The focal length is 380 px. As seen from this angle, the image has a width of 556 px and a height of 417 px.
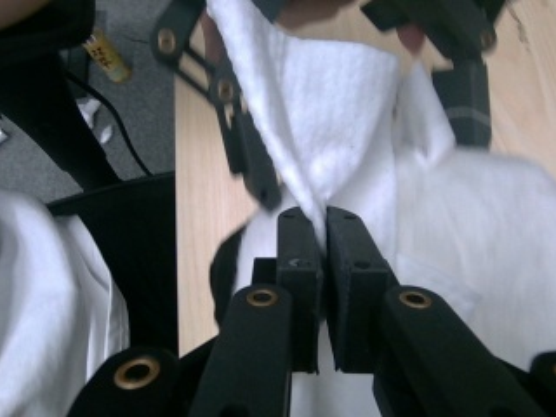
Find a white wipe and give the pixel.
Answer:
[327,131]

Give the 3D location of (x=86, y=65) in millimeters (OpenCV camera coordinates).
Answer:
(-613, -459, 1199)

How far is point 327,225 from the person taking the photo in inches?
3.87

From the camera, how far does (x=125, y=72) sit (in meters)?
1.147

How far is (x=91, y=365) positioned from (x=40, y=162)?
102.0 cm

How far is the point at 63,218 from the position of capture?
1.307ft

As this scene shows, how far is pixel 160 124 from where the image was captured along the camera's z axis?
1.100 m

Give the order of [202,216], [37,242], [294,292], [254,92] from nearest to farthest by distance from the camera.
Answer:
1. [294,292]
2. [254,92]
3. [202,216]
4. [37,242]

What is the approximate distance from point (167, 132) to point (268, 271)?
1.077 meters

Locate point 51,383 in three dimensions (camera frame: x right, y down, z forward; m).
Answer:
(-0.155, 0.120, 0.256)

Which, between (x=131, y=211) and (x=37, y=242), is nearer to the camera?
(x=37, y=242)

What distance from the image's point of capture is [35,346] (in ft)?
0.857

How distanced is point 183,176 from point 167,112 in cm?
92.0

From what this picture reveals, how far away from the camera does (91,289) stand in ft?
1.033

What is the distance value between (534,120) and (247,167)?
221mm

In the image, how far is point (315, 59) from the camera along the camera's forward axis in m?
0.113

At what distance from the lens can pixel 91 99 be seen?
1154 mm

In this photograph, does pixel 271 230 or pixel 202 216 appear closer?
pixel 271 230
